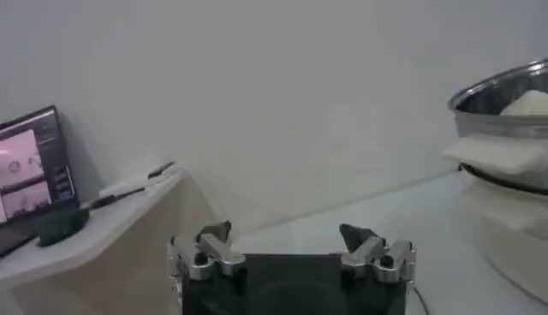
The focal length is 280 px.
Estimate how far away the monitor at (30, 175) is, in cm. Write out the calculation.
Physical size ≈ 22.9 cm
Opposite edges: (17, 119), (39, 211)
Apparent size = √((39 − 17)² + (211 − 119)²) = 95 px
Depth = focal length × physical size ÷ apparent size = 280 × 22.9 ÷ 95 = 67.5 cm
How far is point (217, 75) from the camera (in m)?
0.62
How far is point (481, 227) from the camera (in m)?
0.45
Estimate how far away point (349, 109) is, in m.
0.62
